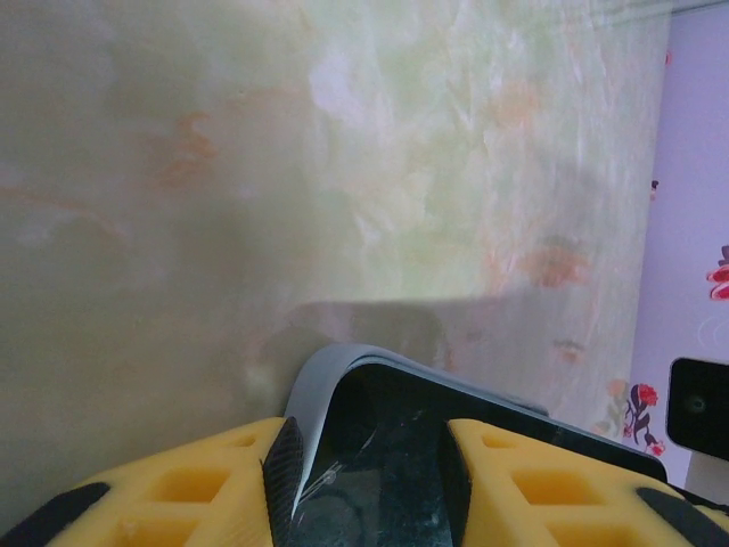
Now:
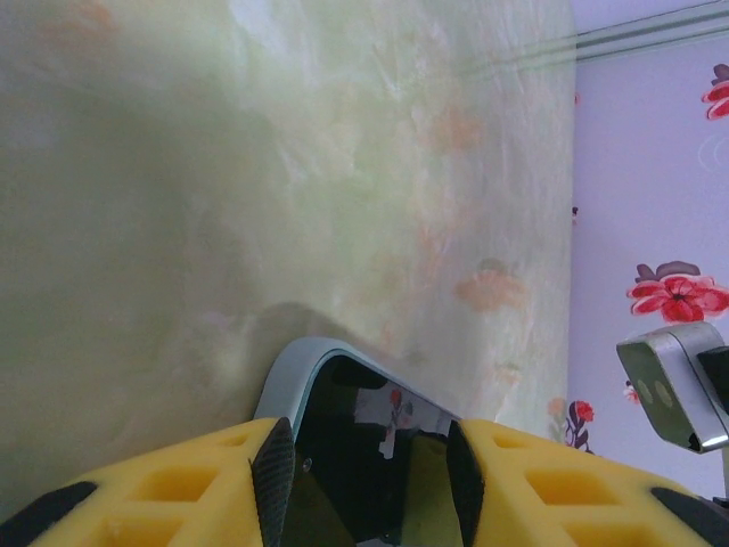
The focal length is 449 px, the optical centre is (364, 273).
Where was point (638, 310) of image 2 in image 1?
[718, 295]
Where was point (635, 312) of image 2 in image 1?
[714, 297]
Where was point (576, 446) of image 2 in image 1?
[635, 429]
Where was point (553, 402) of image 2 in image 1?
[614, 384]
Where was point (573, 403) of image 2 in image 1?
[636, 386]
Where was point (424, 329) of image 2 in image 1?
[486, 350]
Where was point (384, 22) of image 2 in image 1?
[460, 51]
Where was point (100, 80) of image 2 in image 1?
[202, 205]
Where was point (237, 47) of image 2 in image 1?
[318, 131]
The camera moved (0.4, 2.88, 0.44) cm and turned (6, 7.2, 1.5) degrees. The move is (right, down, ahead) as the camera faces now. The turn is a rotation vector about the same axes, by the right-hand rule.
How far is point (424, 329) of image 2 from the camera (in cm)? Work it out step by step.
Match in image 1: (486, 350)
Lens distortion: small
Corrected for the turn = (486, 350) rotated by (-6, -7.2, -1.5) degrees = (432, 394)
Disparity in y = 394 - 329 = 65 px
Pixels from centre = 394 - 273 = 121 px
Depth = (focal length × move down - pixels from centre × move ahead) / disparity = (449 × 2.88 - 121 × 0.44) / 65 = (1293.12 - 53.24) / 65 = 1239.88 / 65 = 19.1 cm
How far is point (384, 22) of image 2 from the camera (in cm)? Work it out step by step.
Match in image 1: (460, 51)
Lens distortion: small
Corrected for the turn = (460, 51) rotated by (-6, -7.2, -1.5) degrees = (394, 109)
Disparity in y = 109 - 22 = 87 px
Pixels from centre = 109 - 273 = -164 px
Depth = (focal length × move down - pixels from centre × move ahead) / disparity = (449 × 2.88 - (-164) × 0.44) / 87 = (1293.12 - (-72.16)) / 87 = 1365.28 / 87 = 15.7 cm
